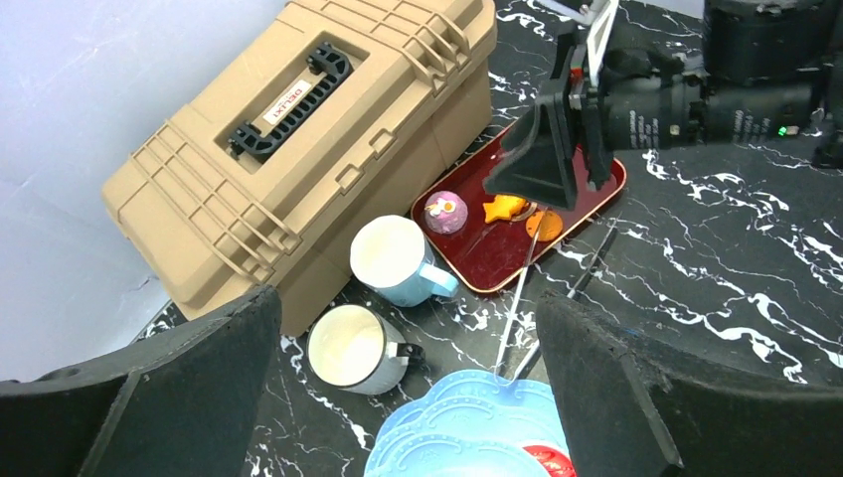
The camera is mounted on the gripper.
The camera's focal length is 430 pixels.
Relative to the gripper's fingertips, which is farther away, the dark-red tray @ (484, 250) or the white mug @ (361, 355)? the dark-red tray
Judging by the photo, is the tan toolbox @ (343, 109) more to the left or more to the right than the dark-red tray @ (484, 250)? left
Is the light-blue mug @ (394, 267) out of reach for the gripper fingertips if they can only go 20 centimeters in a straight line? yes
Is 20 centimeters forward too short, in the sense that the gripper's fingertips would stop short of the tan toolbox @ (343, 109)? yes
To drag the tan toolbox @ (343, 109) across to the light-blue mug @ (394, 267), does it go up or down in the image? down
